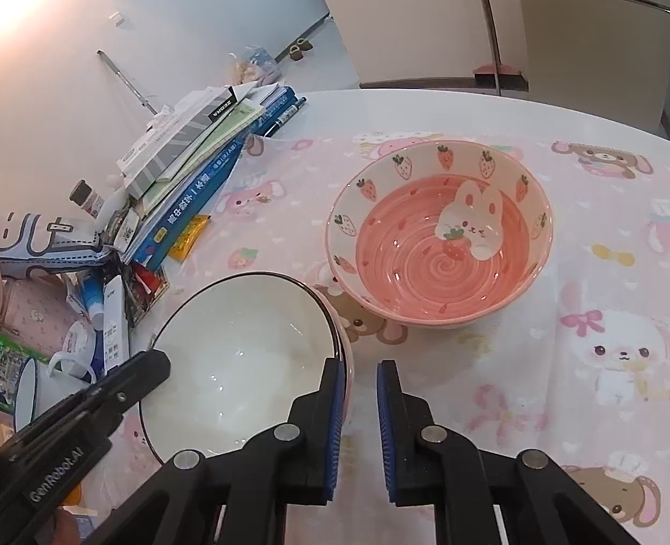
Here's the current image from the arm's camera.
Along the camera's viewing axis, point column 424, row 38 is 1.228 m out.
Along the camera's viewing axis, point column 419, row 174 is 0.206 m out.
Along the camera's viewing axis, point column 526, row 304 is 0.177 m out.
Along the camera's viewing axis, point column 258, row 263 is 0.283 m out.
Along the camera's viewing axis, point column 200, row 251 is 0.326 m out.
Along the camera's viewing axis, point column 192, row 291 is 0.302 m out.
